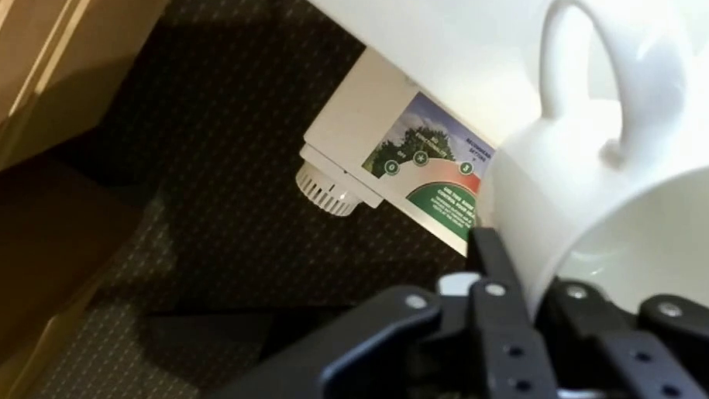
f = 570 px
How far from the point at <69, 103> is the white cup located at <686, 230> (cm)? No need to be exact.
92 centimeters
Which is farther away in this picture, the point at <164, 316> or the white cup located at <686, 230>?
the point at <164, 316>
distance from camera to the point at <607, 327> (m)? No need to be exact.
0.11 meters
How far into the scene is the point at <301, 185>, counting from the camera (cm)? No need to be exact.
50 centimeters
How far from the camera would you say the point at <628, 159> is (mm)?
122 millimeters
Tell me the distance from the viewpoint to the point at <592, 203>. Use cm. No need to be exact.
12 centimeters
